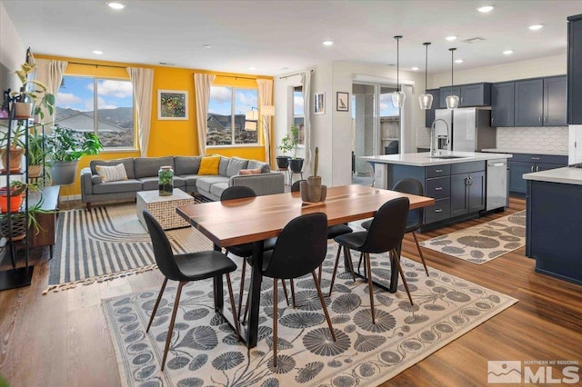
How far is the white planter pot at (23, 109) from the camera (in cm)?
344.5
